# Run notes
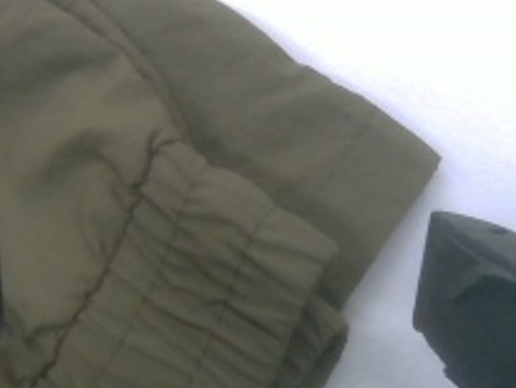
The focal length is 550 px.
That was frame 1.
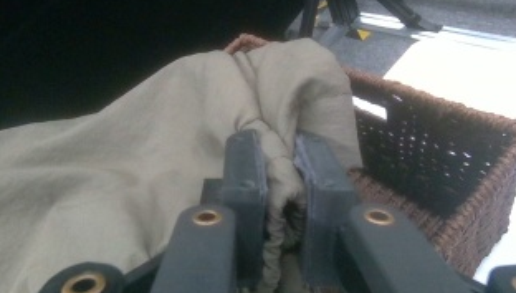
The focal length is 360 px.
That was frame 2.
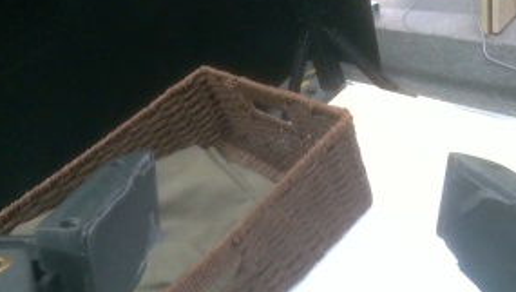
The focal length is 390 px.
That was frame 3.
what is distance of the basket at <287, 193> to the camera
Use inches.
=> 12.7 inches
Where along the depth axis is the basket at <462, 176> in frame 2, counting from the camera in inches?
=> 10.4 inches
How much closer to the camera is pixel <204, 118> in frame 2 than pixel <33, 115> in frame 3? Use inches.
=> 37.0 inches
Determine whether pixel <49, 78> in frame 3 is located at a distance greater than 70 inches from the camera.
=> No
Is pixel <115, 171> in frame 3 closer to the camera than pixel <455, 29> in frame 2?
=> Yes
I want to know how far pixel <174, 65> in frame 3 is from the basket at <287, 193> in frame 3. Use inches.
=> 41.6 inches
